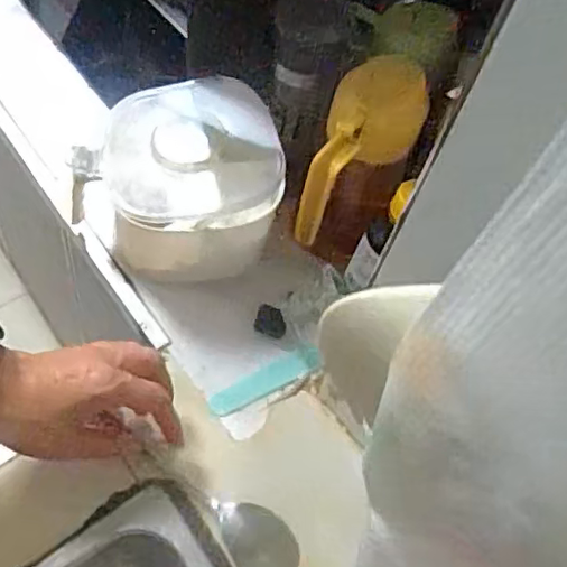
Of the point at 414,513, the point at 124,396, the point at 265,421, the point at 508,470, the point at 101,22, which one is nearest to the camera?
the point at 508,470

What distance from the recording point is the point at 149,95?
0.541m

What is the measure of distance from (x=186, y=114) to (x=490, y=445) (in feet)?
1.277

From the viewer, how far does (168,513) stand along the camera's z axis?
46.8 centimetres

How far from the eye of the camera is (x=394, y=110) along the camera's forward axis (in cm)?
46.8

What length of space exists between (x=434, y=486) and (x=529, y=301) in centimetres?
7.4

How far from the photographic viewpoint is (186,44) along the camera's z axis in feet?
2.609

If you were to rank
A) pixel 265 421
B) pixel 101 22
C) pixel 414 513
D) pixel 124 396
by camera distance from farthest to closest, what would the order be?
pixel 101 22
pixel 265 421
pixel 124 396
pixel 414 513

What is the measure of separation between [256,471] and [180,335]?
0.376 ft

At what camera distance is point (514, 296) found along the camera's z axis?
0.161 metres

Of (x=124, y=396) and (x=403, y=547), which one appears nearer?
(x=403, y=547)

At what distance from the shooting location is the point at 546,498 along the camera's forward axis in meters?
0.181

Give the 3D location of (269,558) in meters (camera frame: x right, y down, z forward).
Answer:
(-0.015, 0.176, 0.480)

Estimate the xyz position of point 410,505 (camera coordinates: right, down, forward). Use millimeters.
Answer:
(35, 65, 225)

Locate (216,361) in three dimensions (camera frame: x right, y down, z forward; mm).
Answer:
(-56, 58, 538)

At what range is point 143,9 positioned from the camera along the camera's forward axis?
2.576 ft

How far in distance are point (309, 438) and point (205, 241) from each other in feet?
0.532

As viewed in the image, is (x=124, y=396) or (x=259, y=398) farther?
(x=259, y=398)

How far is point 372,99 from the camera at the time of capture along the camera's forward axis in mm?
465

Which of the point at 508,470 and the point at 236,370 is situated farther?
the point at 236,370

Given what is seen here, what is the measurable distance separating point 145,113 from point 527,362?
43.1 cm

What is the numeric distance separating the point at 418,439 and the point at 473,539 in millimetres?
31

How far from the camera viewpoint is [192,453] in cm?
50.5
